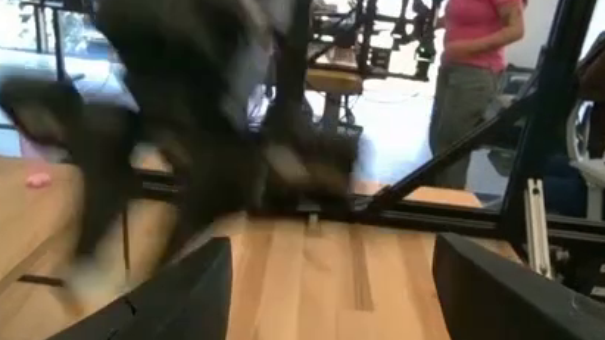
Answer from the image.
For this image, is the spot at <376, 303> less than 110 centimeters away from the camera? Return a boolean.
true
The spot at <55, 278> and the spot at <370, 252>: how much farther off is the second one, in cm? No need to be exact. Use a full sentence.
From the camera, the spot at <370, 252> is more distant than the spot at <55, 278> by 14 centimeters.
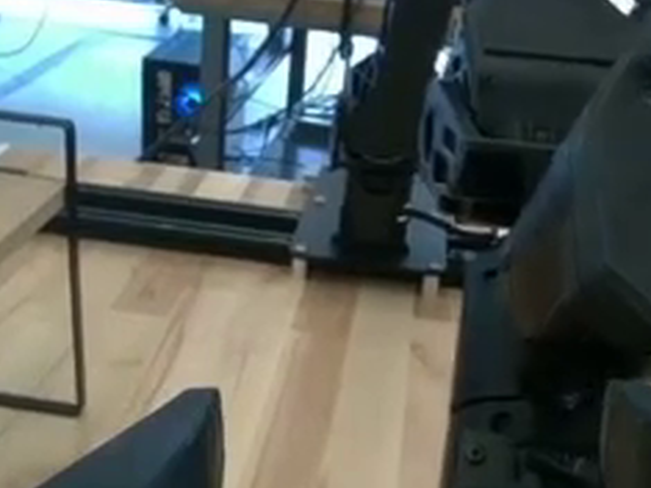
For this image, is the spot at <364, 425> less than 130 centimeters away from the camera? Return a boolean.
true
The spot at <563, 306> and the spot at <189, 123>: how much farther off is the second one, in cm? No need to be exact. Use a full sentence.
From the camera, the spot at <189, 123> is more distant than the spot at <563, 306> by 262 centimeters.
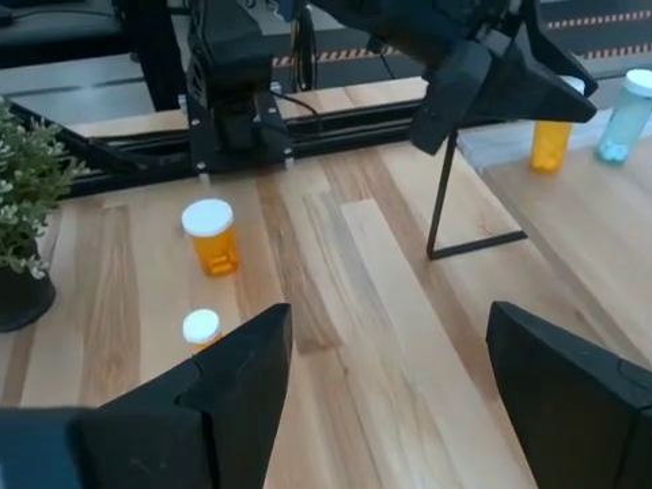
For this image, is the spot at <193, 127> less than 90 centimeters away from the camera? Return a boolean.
true
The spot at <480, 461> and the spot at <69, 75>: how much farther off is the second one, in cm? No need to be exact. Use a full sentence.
From the camera, the spot at <69, 75> is more distant than the spot at <480, 461> by 227 centimeters.
